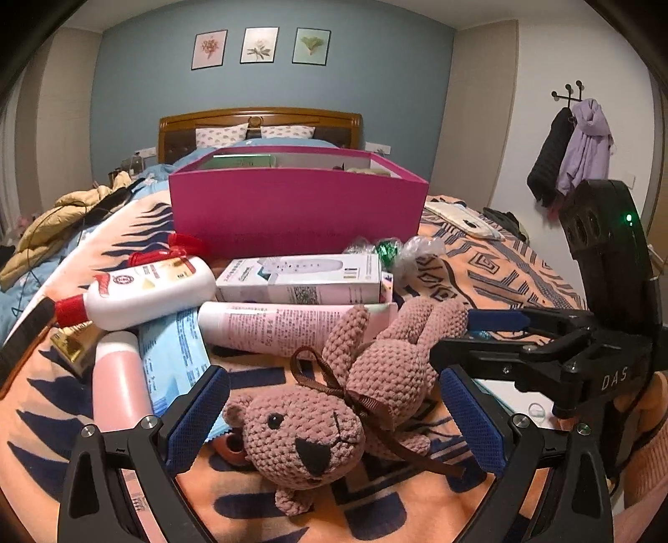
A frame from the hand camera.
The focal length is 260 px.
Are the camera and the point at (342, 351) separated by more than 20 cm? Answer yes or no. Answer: No
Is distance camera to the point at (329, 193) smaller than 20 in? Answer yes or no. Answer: Yes
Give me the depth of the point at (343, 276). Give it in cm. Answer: 19.4 cm
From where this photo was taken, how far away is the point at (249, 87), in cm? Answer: 154.5 cm
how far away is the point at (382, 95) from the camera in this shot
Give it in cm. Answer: 177.0 cm
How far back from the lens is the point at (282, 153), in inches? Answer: 16.4 in
